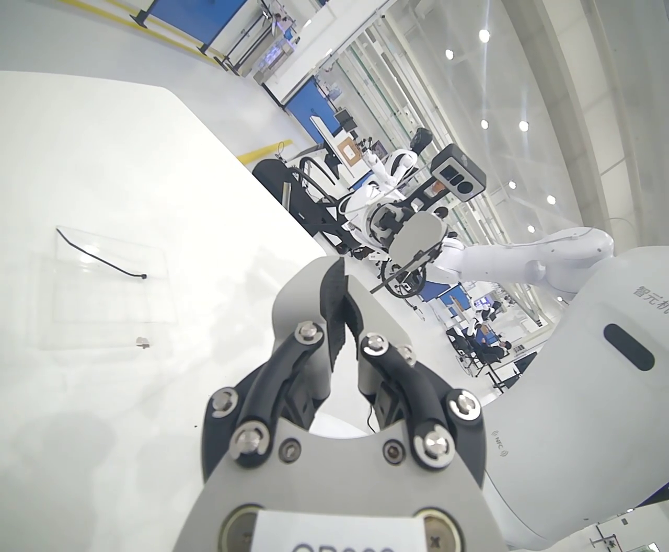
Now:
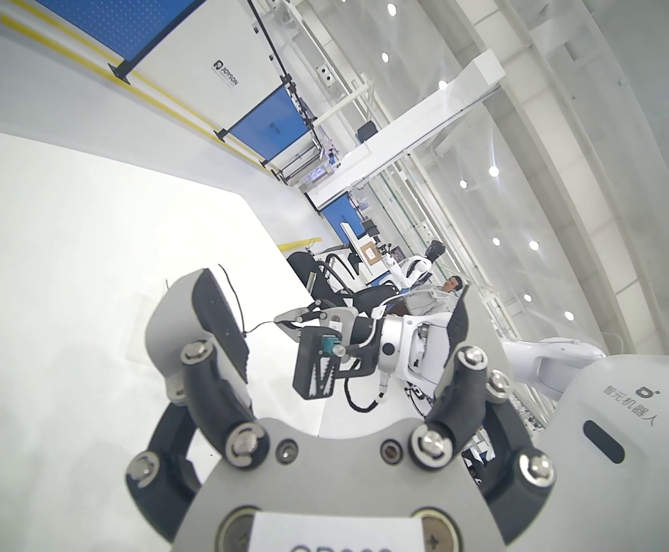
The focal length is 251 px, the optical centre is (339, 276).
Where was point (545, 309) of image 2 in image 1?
[529, 195]
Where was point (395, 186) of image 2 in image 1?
[370, 63]
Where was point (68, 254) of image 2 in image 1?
out of view
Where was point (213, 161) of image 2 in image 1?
[136, 55]
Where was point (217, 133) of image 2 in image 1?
[135, 17]
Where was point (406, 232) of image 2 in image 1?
[386, 122]
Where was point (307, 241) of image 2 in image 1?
[275, 146]
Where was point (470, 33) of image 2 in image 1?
out of view
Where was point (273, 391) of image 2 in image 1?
[264, 332]
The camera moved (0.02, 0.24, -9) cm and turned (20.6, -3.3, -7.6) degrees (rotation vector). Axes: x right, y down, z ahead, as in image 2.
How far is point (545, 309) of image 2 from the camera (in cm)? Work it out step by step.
Same point in image 1: (529, 195)
Lens distortion: too large to triangulate
Depth by eye ≈ 514.7 cm
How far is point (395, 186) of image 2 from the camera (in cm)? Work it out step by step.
Same point in image 1: (370, 63)
Lens distortion: too large to triangulate
Depth by eye ≈ 577.3 cm
